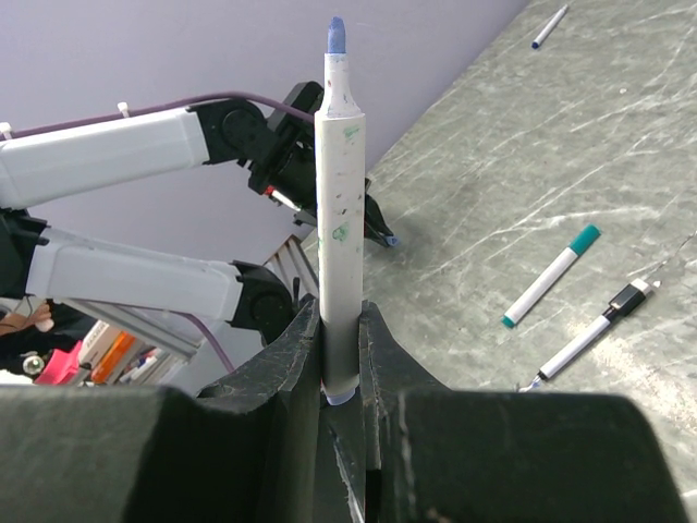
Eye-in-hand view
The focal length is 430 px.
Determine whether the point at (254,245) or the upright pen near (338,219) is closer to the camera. the upright pen near (338,219)
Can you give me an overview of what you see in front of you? My gripper is holding a white marker with a blue tip pointing up. Several other markers lie on a grey, marble-patterned surface to the right. Another white and black robot arm reaches in from the left, in front of a pale purple-grey wall.
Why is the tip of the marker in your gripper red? The tip of the marker in my gripper is actually blue, not red.
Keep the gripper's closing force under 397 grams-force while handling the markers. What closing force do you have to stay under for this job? I have to stay under 397 grams-force.
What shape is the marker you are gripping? A long, narrow cylinder
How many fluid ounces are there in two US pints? 32 US fluid ounces
